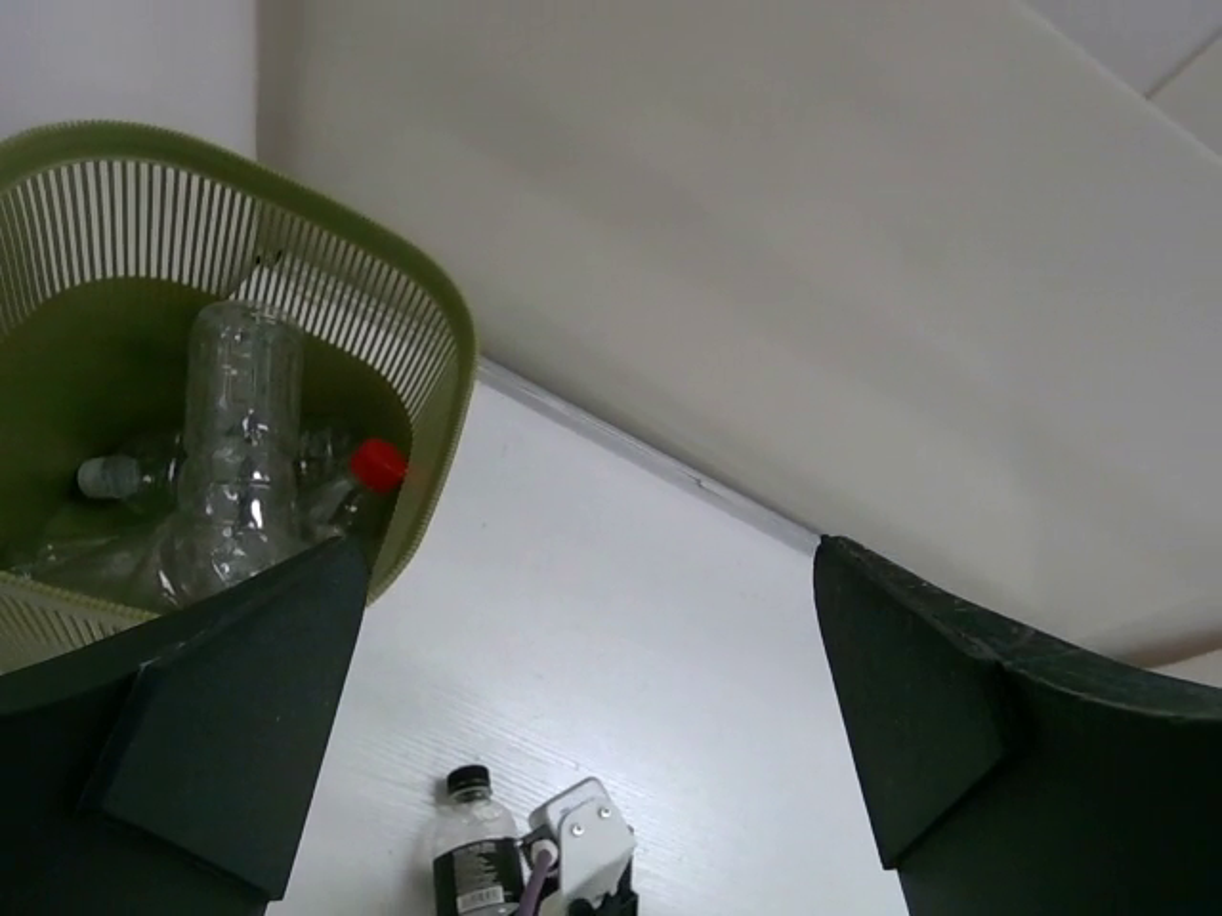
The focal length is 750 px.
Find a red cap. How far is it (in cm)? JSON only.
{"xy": [379, 466], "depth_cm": 44.4}
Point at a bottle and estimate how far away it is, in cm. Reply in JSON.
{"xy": [478, 863], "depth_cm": 50.3}
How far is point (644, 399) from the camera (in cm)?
84.6
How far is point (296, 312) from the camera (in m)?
0.473
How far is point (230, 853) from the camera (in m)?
0.098
